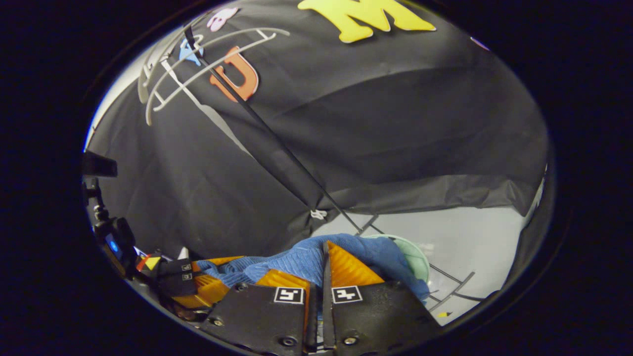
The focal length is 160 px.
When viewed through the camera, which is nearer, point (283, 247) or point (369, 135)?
point (369, 135)

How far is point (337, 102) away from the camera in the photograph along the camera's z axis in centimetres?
38.8

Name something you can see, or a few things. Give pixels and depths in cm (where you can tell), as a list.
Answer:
- black rack pole [277,138]
- light grey floor [474,237]
- blue garment [296,256]: 10.2 cm

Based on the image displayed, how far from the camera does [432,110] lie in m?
0.331

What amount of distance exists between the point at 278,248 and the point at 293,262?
1083mm

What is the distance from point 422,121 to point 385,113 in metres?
0.127

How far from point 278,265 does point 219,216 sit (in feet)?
2.865

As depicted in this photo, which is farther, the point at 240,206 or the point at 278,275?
the point at 240,206

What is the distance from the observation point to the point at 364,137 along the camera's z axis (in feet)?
1.463

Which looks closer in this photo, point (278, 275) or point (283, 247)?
point (278, 275)

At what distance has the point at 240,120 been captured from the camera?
0.447 metres

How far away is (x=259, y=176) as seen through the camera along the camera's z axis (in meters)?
0.572

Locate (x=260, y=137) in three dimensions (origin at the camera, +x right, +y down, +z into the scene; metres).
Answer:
(-0.193, -0.173, 0.495)

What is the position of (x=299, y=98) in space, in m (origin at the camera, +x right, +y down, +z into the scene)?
(-0.051, -0.277, 0.401)

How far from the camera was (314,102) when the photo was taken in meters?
0.402

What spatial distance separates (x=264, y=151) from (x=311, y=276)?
53.0cm

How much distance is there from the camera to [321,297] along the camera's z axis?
0.067 meters

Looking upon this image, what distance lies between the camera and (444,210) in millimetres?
707
